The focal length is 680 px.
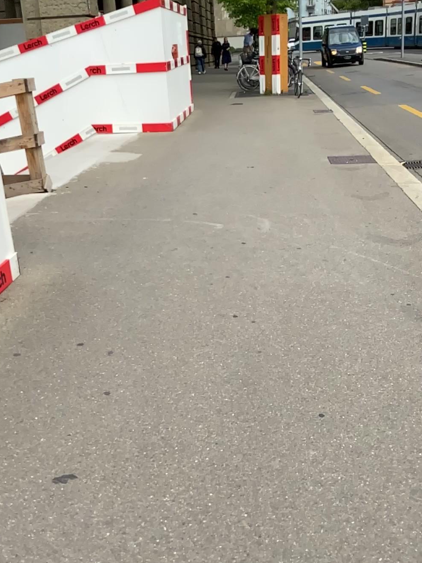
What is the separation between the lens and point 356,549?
6.41 feet

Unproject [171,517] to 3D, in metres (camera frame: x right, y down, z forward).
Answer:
(-0.12, 0.73, 2.12)

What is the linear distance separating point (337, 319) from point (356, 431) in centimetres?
103

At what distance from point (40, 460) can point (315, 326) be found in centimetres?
156

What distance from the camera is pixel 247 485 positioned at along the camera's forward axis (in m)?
2.25

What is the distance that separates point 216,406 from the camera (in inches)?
108

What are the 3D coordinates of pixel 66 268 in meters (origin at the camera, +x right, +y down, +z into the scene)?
(-0.94, -0.08, 4.41)

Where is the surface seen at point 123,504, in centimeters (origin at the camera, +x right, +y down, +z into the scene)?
(-28, 71, 219)

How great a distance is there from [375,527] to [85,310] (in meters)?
2.14

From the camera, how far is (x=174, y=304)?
12.4 feet

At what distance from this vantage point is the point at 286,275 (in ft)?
13.6

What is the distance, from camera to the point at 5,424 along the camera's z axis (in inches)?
105

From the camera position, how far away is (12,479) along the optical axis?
7.67ft

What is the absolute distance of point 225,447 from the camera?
8.08 feet

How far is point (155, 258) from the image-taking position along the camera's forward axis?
452cm
